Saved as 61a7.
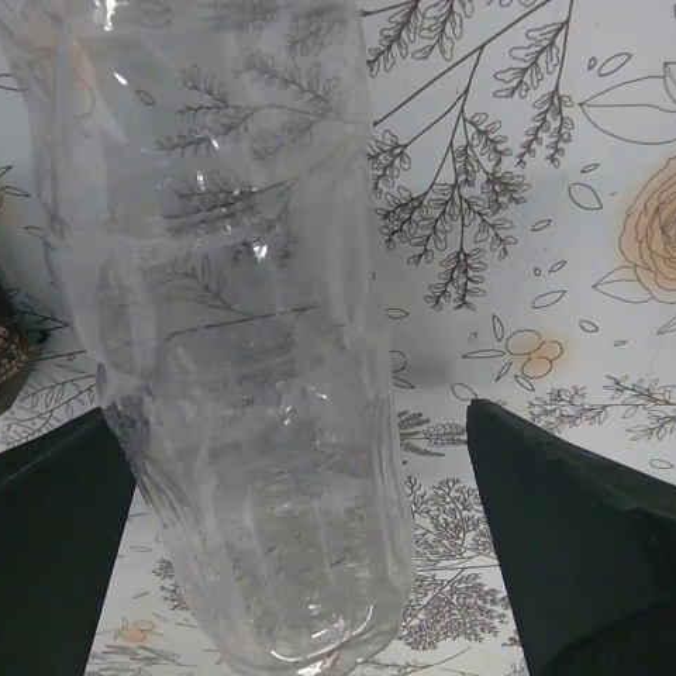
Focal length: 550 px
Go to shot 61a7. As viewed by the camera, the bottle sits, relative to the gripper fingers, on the left.
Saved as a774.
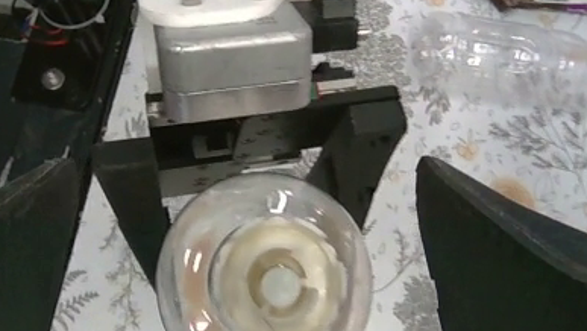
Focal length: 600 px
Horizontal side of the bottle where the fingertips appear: left
